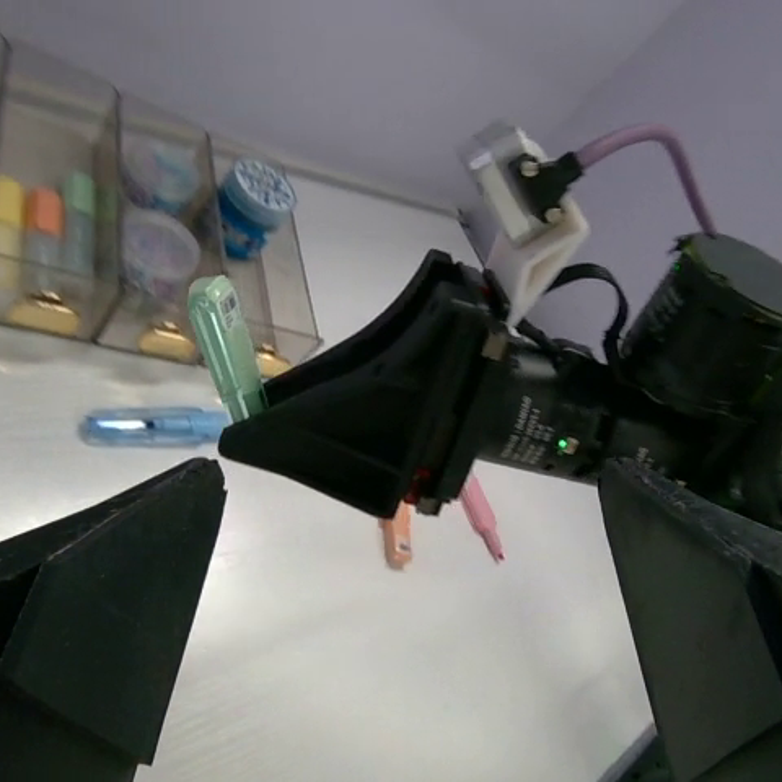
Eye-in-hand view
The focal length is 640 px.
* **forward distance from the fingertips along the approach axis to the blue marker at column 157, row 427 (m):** 0.184
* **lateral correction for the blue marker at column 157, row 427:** left
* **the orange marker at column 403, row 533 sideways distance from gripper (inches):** left: 0.8
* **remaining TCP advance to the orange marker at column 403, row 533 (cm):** 17.2
